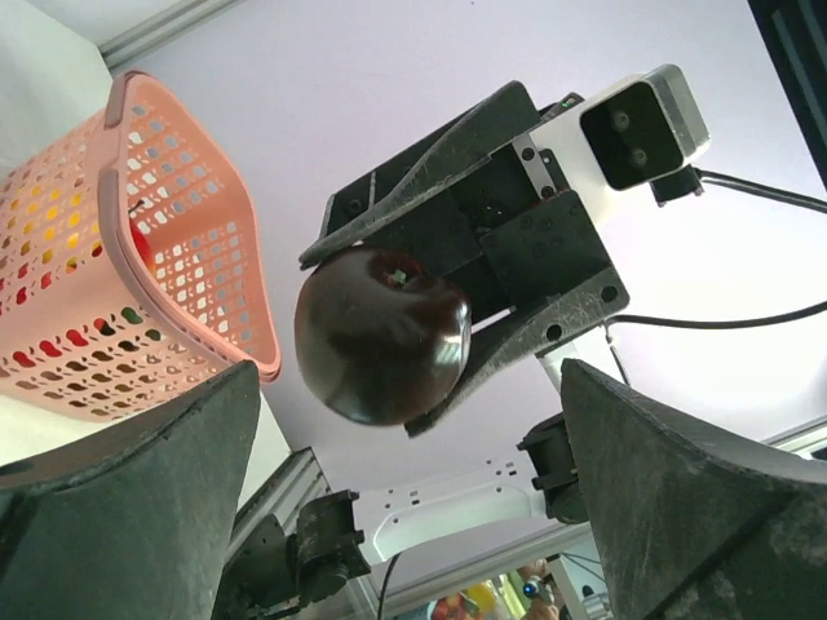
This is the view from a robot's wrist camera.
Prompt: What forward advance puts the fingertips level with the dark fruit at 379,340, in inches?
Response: 0.5 inches

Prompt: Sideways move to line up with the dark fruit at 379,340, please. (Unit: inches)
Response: 0.4 inches to the left

